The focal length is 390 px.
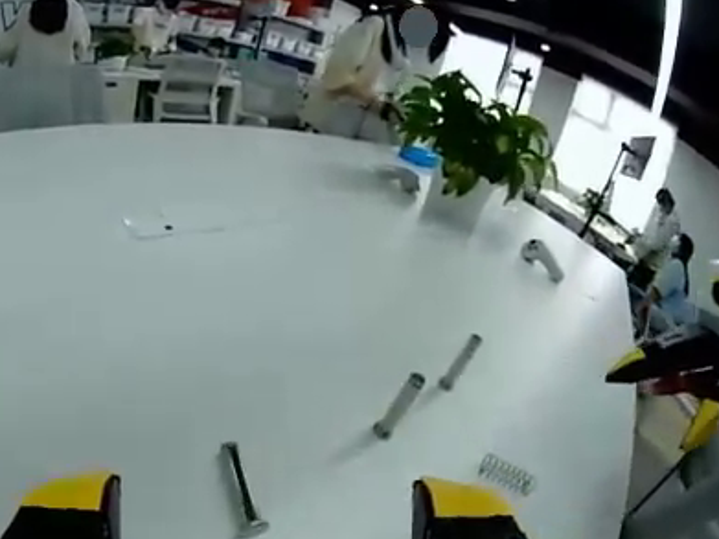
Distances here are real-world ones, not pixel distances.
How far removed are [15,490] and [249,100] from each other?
102.82 inches

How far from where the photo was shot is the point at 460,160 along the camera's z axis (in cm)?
78.2

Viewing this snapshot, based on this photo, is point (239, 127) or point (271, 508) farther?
point (239, 127)

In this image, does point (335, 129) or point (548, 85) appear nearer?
point (335, 129)

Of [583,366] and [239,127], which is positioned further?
[239,127]

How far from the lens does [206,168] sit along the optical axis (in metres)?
0.655

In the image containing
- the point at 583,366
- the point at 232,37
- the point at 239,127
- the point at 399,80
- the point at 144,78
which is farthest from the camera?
the point at 232,37

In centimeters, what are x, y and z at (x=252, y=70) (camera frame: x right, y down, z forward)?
(-66.9, -140.5, 239.4)

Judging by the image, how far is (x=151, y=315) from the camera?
0.287m

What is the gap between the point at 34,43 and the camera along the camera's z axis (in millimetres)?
1281

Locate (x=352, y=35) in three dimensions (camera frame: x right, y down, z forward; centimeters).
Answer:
(2.0, -98.7, 144.0)

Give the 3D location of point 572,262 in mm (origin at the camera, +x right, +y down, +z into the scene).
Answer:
(686, -37, 1107)

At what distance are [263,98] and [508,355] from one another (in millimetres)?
2507

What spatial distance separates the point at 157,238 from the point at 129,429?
10.16 inches

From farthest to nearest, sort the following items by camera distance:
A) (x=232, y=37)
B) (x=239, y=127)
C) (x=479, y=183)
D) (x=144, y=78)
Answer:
(x=232, y=37) > (x=144, y=78) > (x=239, y=127) > (x=479, y=183)

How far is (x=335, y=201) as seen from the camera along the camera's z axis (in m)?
0.710

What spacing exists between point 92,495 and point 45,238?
0.378m

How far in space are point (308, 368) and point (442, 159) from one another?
2.108ft

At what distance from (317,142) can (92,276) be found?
1.006 meters

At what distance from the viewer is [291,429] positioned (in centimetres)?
24.5

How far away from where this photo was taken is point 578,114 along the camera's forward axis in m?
4.547

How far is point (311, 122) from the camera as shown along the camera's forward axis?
1627 millimetres

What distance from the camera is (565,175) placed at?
4770mm
